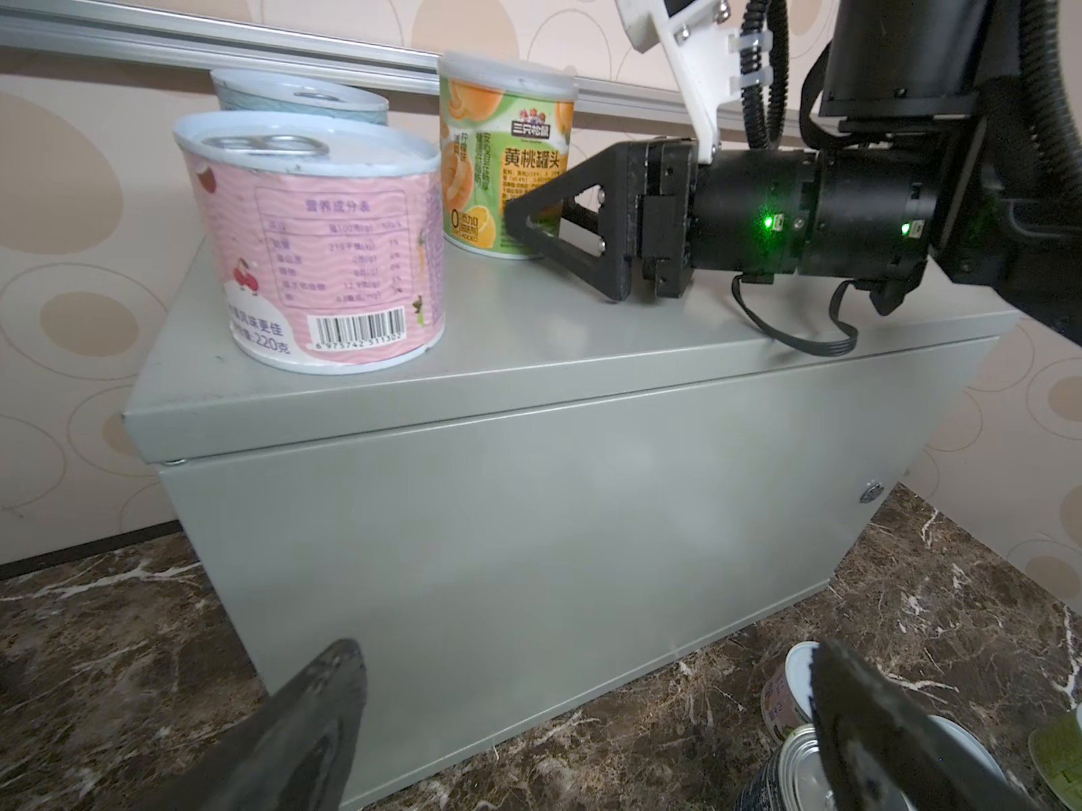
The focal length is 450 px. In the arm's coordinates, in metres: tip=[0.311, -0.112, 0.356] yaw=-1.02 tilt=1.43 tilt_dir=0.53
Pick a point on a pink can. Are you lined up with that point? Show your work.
Pink can: pixel (317, 195)
Where the gripper would land if lowered straight down: below the picture
Error right in the picture ≈ -0.083 m
Error up in the picture ≈ 0.088 m
Picture right, in the arm's axes = (cos(yaw), sin(yaw)) = (cos(-1.02), sin(-1.02)) = (0.523, -0.852)
Picture up, in the arm's axes = (-sin(yaw), cos(yaw)) = (0.852, 0.523)
Move = error right × picture right + error up × picture up = -0.083 × (0.523, -0.852) + 0.088 × (0.852, 0.523) = (0.032, 0.117) m
Goal = tip + move = (0.311, -0.112) + (0.032, 0.117) = (0.343, 0.005) m
Length of the move = √(0.032² + 0.117²) = 0.121 m
Lined up (within 0.02 m)? 0.121 ≥ 0.02, so no
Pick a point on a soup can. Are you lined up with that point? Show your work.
Soup can: pixel (506, 99)
Where the gripper would land if lowered straight down: below the picture
Error right in the picture ≈ -0.047 m
Error up in the picture ≈ 0.212 m
Picture right, in the arm's axes = (cos(yaw), sin(yaw)) = (cos(-1.02), sin(-1.02)) = (0.523, -0.852)
Picture up, in the arm's axes = (-sin(yaw), cos(yaw)) = (0.852, 0.523)
Move = error right × picture right + error up × picture up = -0.047 × (0.523, -0.852) + 0.212 × (0.852, 0.523) = (0.156, 0.151) m
Goal = tip + move = (0.311, -0.112) + (0.156, 0.151) = (0.467, 0.039) m
Length of the move = √(0.156² + 0.151²) = 0.217 m
Lined up (within 0.02 m)? 0.217 ≥ 0.02, so no
